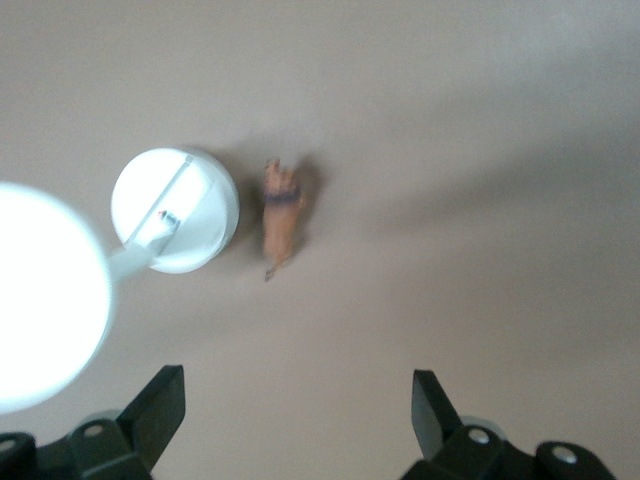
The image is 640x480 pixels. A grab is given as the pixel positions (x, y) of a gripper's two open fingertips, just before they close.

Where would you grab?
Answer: [[256, 213], [309, 221]]

